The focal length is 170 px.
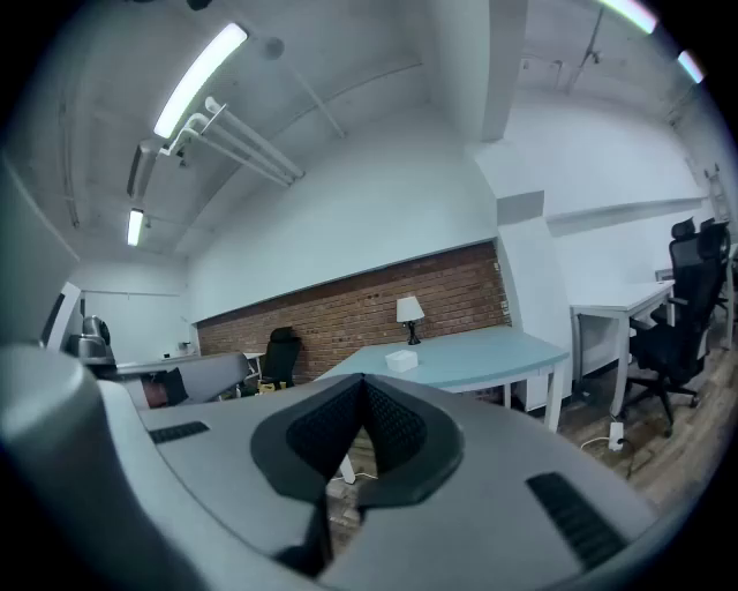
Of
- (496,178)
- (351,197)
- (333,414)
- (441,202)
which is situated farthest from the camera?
(351,197)

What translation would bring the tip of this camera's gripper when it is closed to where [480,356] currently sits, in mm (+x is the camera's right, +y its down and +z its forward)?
(545, 259, 608)

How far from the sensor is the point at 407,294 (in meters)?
1.460

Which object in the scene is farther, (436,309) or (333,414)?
(436,309)

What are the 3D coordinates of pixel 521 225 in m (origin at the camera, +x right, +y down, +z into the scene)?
(1.125, -0.470, 0.977)

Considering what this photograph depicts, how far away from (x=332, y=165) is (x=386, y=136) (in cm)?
65.8

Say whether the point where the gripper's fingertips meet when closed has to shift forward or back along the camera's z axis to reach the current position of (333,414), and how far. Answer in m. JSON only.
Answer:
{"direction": "back", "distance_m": 0.032}

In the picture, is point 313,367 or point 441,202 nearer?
point 441,202

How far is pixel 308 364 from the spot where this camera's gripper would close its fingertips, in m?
1.952

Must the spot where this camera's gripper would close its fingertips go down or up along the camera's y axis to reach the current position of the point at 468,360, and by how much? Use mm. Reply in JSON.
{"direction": "down", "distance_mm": 269}

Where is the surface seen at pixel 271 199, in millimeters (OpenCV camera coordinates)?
(-1272, -1218, 2005)

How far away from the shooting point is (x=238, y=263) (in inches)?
85.96

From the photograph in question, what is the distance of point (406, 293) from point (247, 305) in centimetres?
201.6

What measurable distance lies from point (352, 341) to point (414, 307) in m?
0.709

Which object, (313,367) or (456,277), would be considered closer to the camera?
(456,277)

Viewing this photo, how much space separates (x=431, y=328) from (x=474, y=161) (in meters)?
1.348

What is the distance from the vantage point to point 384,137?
146.4cm

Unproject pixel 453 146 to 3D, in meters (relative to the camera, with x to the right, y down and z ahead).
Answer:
(0.790, -1.314, 1.220)

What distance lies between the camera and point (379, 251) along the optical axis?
4.669 feet

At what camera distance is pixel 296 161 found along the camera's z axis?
1897mm

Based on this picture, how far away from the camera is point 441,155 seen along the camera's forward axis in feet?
4.136

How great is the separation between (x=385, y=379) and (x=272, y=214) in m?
2.447

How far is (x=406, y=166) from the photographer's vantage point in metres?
1.370

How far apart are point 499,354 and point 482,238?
880 millimetres

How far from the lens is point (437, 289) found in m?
1.371

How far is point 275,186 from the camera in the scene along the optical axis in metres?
2.007

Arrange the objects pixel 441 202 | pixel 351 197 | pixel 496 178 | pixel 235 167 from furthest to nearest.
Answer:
pixel 235 167 > pixel 351 197 > pixel 441 202 > pixel 496 178
